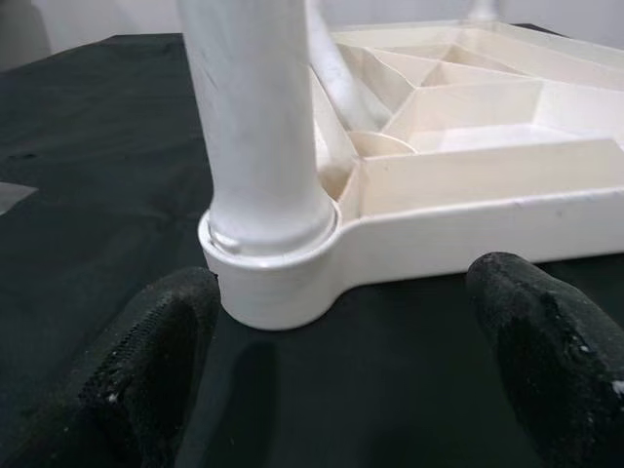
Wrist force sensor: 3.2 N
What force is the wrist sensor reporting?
The wrist sensor is reporting a force of 3.2 N.
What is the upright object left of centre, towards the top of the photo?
It is a thick white tube that looks like a table leg.
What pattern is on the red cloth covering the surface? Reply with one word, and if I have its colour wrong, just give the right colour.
Black
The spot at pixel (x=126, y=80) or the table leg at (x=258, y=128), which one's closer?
the table leg at (x=258, y=128)
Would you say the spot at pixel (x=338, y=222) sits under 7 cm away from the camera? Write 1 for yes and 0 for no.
0
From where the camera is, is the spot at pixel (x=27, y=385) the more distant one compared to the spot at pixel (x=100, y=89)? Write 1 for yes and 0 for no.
0
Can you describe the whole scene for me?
A white plastic frame with ribs on its inner side lies on a dark covered surface, with a round post standing in its near corner. More white posts can be seen further back, in front of a pale wall. Two dark, rough-textured gripper fingers reach in from the lower corners.
